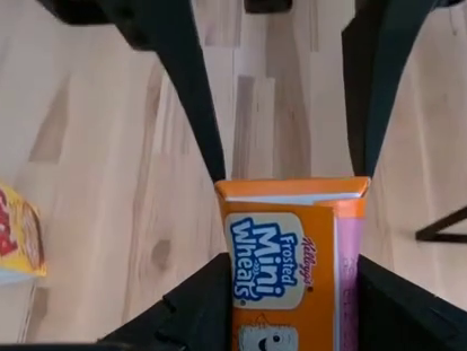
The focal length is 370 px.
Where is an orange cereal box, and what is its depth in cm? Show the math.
Pixel: (291, 219)
Endpoints: (232, 291), (355, 291)
Span in the image = 355 - 232 = 123 px
Physical span: about 3.0 cm
Depth = focal length * physical span / span in the image = 370 * 3.0 / 123 = 9.0 cm
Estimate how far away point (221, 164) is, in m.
0.138
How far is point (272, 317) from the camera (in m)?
0.089
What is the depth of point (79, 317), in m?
0.339
